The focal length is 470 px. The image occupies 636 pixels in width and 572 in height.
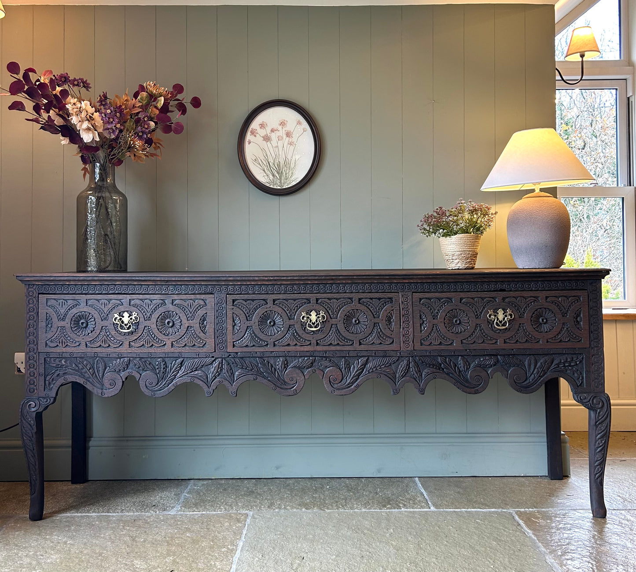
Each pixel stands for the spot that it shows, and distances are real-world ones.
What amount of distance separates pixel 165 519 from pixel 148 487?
34 cm

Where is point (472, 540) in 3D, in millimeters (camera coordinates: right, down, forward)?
(508, 833, 1527)

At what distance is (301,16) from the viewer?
2158 mm

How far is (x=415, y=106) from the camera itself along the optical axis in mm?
2178

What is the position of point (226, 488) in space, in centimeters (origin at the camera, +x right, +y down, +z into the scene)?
(-39, 86, 197)

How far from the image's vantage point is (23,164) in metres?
2.13

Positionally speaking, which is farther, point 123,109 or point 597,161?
point 597,161

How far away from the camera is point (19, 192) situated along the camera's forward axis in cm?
213

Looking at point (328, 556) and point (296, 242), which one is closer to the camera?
point (328, 556)

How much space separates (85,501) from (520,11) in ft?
9.38

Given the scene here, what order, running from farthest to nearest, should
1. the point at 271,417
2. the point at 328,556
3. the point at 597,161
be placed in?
the point at 597,161 → the point at 271,417 → the point at 328,556

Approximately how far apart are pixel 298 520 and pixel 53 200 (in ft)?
5.71

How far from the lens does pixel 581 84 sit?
116 inches

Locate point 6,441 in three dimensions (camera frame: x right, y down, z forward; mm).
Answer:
(-1399, 700, 2096)

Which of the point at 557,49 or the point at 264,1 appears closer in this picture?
the point at 264,1

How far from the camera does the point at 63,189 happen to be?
84.1 inches

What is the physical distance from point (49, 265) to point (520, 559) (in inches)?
85.6

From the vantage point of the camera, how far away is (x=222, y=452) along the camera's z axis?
6.92 ft

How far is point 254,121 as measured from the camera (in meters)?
2.15

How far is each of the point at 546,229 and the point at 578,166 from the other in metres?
0.27

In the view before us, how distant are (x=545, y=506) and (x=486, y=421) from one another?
1.44 ft

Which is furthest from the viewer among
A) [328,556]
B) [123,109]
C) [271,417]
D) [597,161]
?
[597,161]

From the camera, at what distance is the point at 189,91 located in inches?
84.9
